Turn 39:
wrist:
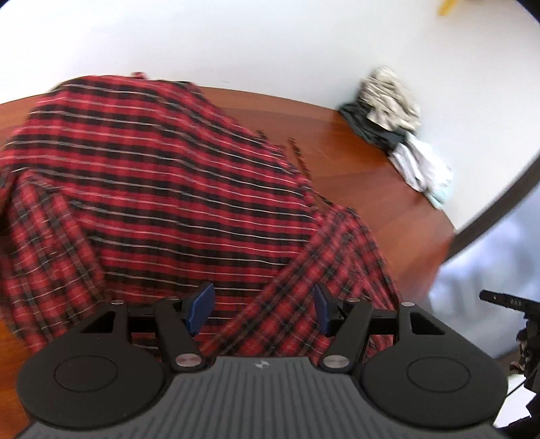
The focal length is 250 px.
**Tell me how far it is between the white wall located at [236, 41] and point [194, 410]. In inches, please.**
~25.5 inches

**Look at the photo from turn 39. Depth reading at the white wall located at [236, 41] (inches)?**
~18.8 inches

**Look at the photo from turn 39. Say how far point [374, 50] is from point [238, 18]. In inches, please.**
~21.2 inches

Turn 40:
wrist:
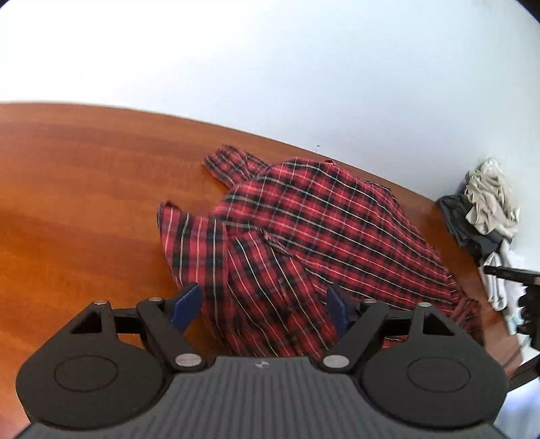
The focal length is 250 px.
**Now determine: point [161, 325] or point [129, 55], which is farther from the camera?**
point [129, 55]

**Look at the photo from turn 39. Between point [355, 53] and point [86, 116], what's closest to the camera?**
point [86, 116]

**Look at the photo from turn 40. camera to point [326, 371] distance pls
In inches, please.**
~2.2 inches

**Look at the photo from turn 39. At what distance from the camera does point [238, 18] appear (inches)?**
~16.8 inches

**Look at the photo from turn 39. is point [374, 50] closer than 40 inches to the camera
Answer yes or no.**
yes

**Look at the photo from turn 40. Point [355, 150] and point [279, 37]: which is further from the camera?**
point [355, 150]

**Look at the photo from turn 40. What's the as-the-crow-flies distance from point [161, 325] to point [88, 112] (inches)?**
~23.2 inches

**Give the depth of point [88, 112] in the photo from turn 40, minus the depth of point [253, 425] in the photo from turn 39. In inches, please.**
15.1 inches

